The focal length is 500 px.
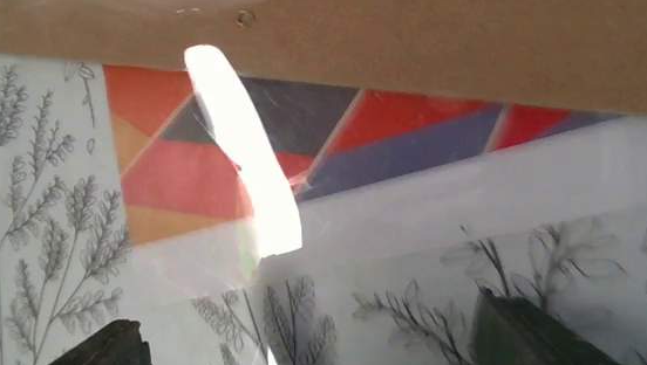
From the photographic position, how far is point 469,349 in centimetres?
10.0

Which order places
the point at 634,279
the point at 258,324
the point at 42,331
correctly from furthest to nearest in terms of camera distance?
the point at 42,331, the point at 258,324, the point at 634,279

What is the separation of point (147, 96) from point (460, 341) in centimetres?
9.6

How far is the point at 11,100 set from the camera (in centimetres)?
14.9

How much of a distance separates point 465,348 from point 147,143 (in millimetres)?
91

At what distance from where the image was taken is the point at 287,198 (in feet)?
0.379

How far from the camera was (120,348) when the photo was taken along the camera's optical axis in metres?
0.081

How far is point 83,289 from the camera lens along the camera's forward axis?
0.134 meters

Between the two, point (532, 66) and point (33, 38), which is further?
point (33, 38)

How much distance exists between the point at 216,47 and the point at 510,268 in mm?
84

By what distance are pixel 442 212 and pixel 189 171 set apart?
0.205 ft

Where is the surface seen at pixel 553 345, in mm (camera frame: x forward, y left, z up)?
(75, -33, -24)

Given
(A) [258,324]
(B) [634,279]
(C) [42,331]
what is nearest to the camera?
(B) [634,279]

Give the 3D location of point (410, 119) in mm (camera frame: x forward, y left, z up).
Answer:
(107, -18, 13)

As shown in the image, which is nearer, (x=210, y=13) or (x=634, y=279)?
(x=634, y=279)

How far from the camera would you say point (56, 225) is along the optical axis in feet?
0.455

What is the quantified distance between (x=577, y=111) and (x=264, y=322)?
78mm

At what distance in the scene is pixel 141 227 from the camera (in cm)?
12.9

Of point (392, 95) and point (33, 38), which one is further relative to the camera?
point (33, 38)

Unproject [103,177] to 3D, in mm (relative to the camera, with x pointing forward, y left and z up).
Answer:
(135, 60, 1)

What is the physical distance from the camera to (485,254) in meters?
0.100

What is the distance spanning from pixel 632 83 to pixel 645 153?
0.51 inches

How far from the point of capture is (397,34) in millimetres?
108
